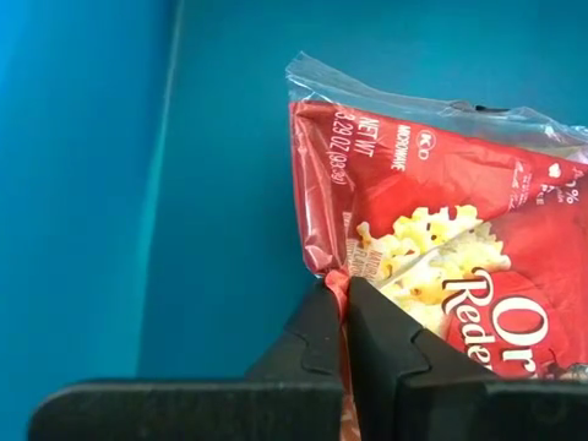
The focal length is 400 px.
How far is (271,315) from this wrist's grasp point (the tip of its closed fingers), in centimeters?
3.5

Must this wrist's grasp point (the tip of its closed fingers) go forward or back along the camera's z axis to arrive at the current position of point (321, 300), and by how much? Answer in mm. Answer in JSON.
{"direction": "back", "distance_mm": 20}

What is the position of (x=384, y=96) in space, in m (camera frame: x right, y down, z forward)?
(0.026, -0.036, 0.114)

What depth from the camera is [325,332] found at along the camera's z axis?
2.85 inches

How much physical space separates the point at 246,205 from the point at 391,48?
73mm

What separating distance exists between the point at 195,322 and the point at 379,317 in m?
0.076

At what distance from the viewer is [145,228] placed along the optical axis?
5.22 inches

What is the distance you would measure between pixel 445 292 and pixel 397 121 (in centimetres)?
4.9

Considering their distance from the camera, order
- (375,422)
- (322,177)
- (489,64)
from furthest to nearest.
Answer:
(489,64) > (322,177) > (375,422)

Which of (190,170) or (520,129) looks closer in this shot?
(520,129)

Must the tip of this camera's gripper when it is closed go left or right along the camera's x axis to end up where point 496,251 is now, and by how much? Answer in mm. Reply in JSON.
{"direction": "right", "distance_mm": 44}

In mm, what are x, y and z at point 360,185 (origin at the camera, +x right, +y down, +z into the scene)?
(18, -9, 108)

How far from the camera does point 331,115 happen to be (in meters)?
0.104

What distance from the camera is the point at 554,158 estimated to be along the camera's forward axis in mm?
106

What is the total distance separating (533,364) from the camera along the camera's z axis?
11.0 cm

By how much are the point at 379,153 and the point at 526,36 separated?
77 millimetres

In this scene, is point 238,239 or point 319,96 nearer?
point 319,96

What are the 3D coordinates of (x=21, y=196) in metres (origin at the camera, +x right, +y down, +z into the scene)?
(-0.058, -0.005, 0.085)

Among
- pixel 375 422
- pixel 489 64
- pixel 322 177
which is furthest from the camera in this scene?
pixel 489 64

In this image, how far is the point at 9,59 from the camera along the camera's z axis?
0.253 feet

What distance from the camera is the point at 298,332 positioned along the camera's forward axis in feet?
0.238

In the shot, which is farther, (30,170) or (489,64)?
(489,64)

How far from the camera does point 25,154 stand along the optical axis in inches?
3.32

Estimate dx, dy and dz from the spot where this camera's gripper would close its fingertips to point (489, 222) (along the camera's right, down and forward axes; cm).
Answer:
(4.2, -2.0, 0.1)

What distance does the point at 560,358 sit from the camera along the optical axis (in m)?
0.111

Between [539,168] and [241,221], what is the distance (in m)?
0.091

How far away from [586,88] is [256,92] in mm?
112
